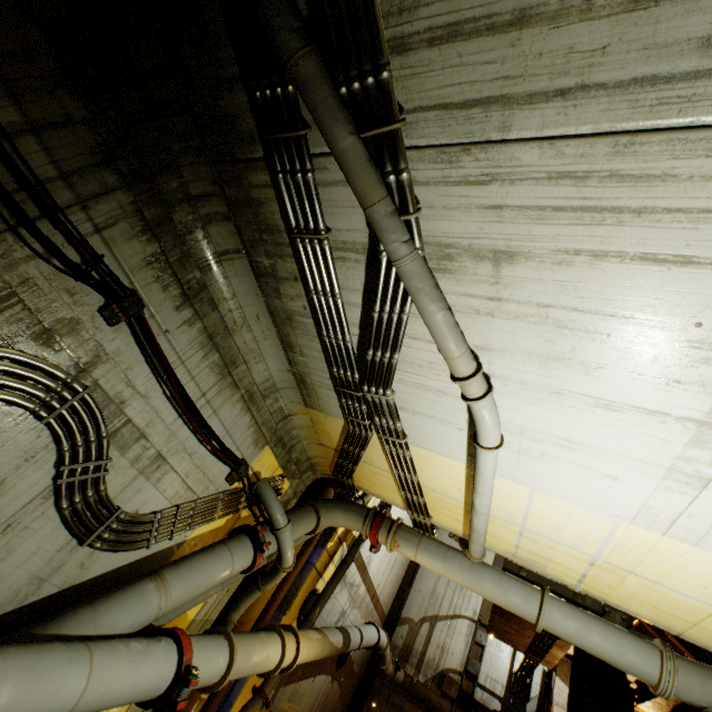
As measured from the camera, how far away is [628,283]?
2406 mm

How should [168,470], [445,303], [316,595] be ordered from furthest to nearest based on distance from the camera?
[316,595] > [168,470] > [445,303]

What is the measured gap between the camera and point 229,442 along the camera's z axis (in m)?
5.25

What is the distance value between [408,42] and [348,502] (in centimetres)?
693

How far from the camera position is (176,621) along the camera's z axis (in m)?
5.11

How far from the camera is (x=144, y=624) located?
377 centimetres

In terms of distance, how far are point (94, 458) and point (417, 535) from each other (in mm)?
5235

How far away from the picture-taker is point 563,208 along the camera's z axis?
232 centimetres

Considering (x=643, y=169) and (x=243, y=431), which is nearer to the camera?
(x=643, y=169)

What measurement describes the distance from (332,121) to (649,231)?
2153 mm

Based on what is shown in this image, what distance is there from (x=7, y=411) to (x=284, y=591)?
664 cm

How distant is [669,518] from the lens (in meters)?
3.53

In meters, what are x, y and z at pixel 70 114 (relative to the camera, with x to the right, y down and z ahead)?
(-2.35, -2.00, 2.94)

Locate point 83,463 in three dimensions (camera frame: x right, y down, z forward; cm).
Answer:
(-268, 106, 351)

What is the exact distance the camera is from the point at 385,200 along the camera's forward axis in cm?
269

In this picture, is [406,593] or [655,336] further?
[406,593]

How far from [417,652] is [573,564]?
43.0 ft

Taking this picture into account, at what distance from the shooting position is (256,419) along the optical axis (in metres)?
5.64

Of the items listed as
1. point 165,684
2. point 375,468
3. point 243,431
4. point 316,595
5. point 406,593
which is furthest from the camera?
point 406,593

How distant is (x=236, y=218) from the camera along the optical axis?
3.95 metres

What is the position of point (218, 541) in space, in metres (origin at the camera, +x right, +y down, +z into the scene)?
(-1.91, 2.58, 4.95)

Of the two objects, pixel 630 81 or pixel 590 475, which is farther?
pixel 590 475

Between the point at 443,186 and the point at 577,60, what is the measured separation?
0.96 m
